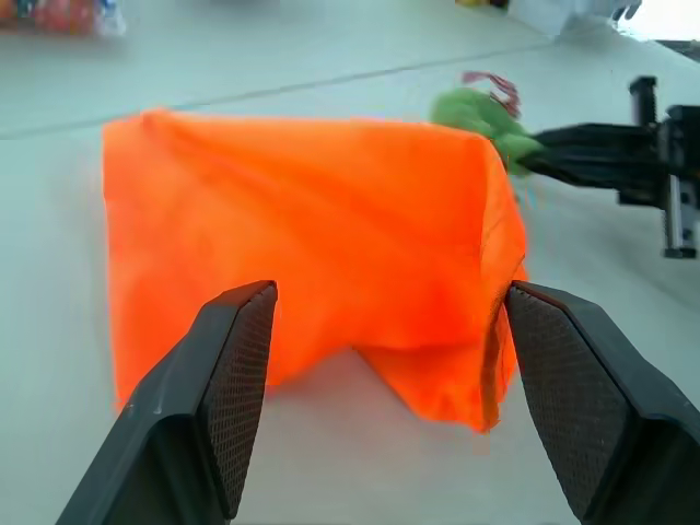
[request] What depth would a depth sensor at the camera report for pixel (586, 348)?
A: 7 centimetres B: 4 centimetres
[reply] A
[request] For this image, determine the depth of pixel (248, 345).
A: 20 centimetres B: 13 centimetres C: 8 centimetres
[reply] C
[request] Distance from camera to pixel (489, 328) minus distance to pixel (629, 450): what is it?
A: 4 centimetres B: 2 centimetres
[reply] A
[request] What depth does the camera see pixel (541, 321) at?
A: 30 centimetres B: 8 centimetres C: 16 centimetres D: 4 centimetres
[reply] B
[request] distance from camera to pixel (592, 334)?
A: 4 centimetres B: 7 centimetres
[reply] B
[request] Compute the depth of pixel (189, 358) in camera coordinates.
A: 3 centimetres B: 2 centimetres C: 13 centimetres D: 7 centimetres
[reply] D
